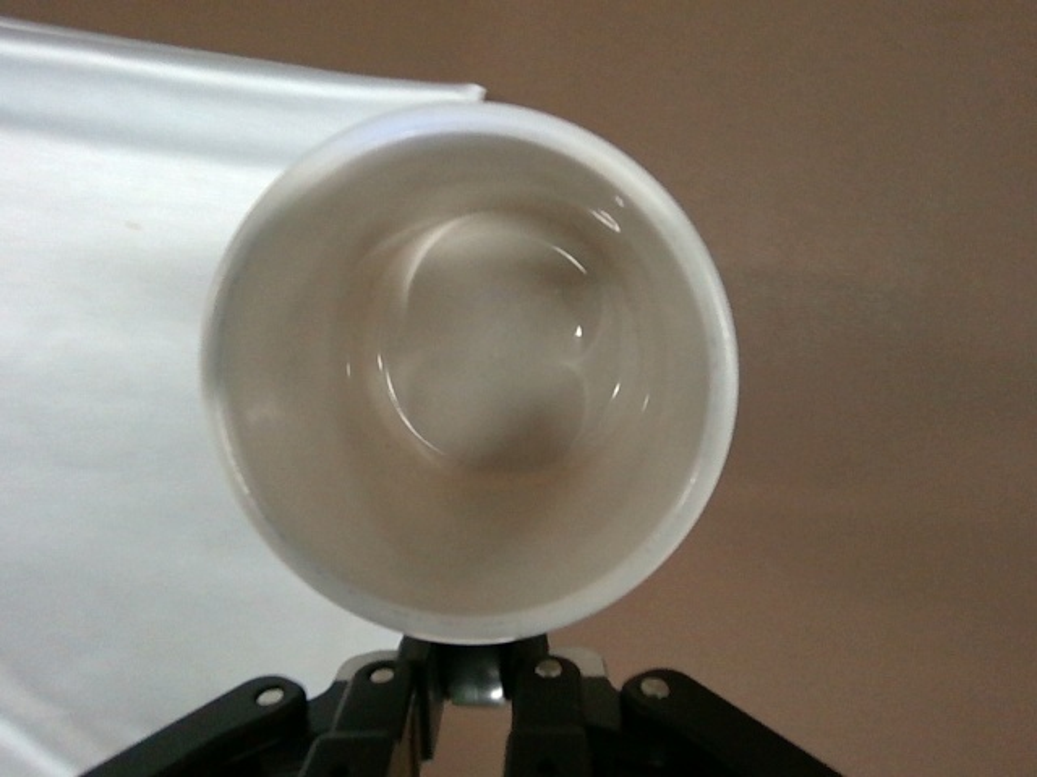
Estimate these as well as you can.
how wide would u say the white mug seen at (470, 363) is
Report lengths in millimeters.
about 99mm
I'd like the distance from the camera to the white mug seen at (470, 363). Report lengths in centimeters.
about 19.3cm
